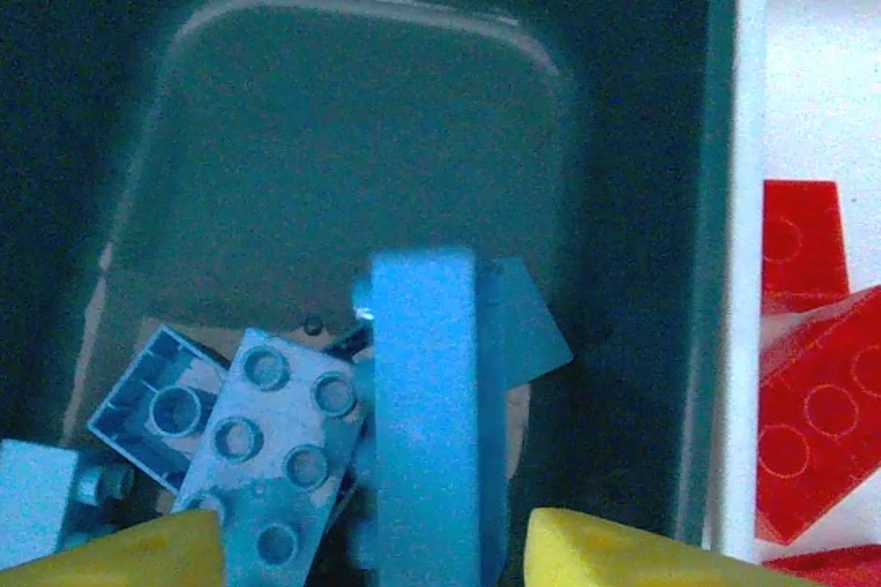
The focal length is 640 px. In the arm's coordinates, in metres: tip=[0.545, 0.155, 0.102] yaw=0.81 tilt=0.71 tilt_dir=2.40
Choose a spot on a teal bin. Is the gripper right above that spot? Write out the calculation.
Teal bin: pixel (54, 104)
Where the gripper would land: (375, 528)
Offset right in the image: about -0.084 m
Offset up in the image: about 0.104 m
Image right, in the arm's axes = (cos(yaw), sin(yaw)) = (cos(0.81), sin(0.81)) = (0.689, 0.724)
Image up, in the arm's axes = (-sin(yaw), cos(yaw)) = (-0.724, 0.689)
Move = offset right * image right + offset up * image up = -0.084 * (0.689, 0.724) + 0.104 * (-0.724, 0.689) = (-0.133, 0.011) m
New position = tip + move = (0.545, 0.155) + (-0.133, 0.011) = (0.412, 0.166) m
Distance to move = sqrt((-0.133)^2 + 0.011^2) = 0.133 m
Lined up (within 0.02 m)? 0.133 >= 0.02, so no
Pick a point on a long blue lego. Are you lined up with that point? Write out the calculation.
Long blue lego: pixel (427, 428)
Where the gripper would land: (375, 528)
Offset right in the image: about 0.010 m
Offset up in the image: about 0.017 m
Image right, in the arm's axes = (cos(yaw), sin(yaw)) = (cos(0.81), sin(0.81)) = (0.689, 0.724)
Image up, in the arm's axes = (-sin(yaw), cos(yaw)) = (-0.724, 0.689)
Move = offset right * image right + offset up * image up = 0.010 * (0.689, 0.724) + 0.017 * (-0.724, 0.689) = (-0.005, 0.019) m
New position = tip + move = (0.545, 0.155) + (-0.005, 0.019) = (0.540, 0.174) m
Distance to move = sqrt((-0.005)^2 + 0.019^2) = 0.01965 m
Lined up (within 0.02 m)? 0.01965 < 0.02, so yes
